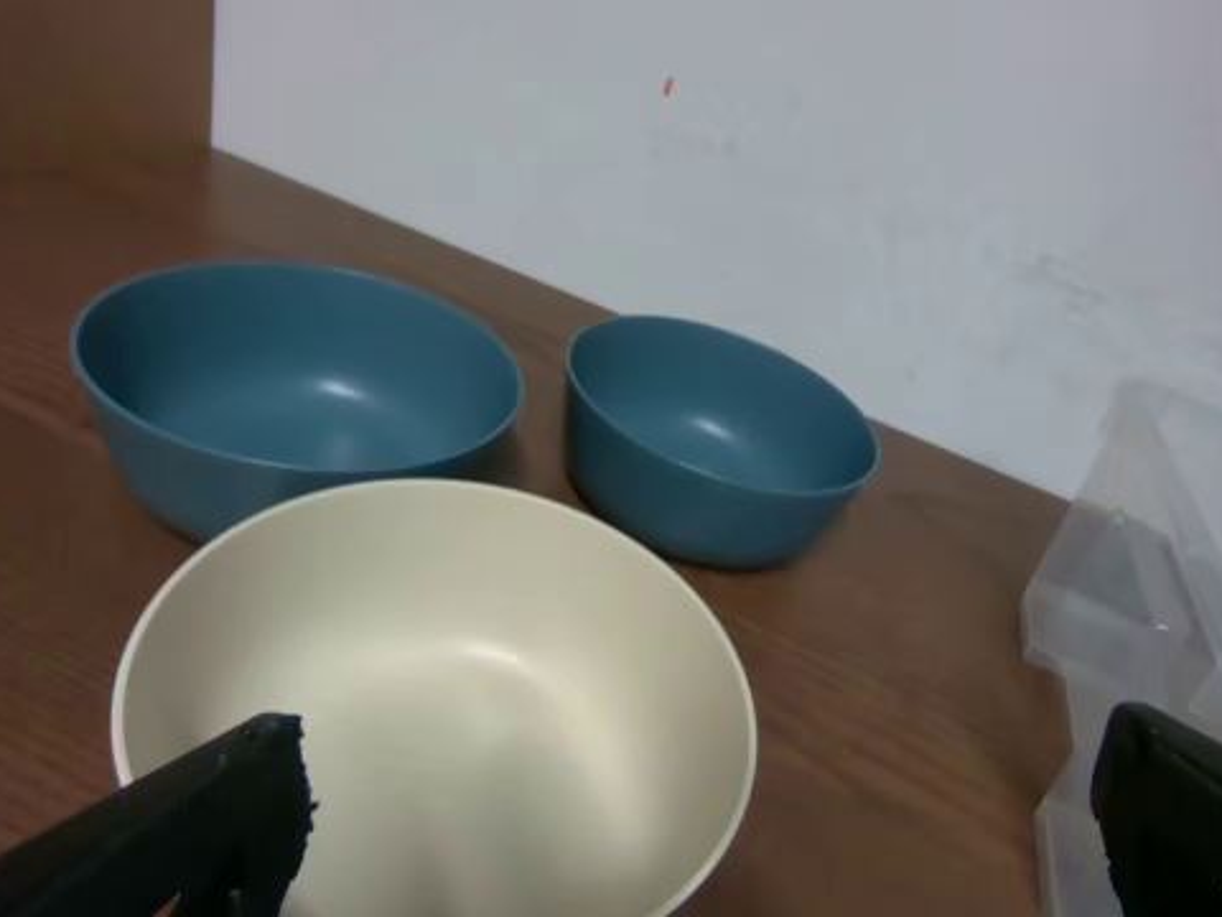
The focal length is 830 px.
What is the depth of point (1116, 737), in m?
0.083
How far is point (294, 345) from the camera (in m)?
0.401
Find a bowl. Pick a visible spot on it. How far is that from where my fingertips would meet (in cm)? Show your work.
Where the fingertips would meet: pixel (677, 753), depth ≈ 9.5 cm
Bowl: pixel (286, 380), depth ≈ 40.1 cm
Ahead = object depth - fingertip depth = 40.1 - 9.5 = 30.6 cm
Right of the fingertips ≈ -19.4 cm
Down from the fingertips ≈ -7.3 cm
Total distance = √(ahead² + right² + down²) = √(30.6² + (-19.4)² + (-7.3)²) = 37.0 cm
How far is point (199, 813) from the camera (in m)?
0.075
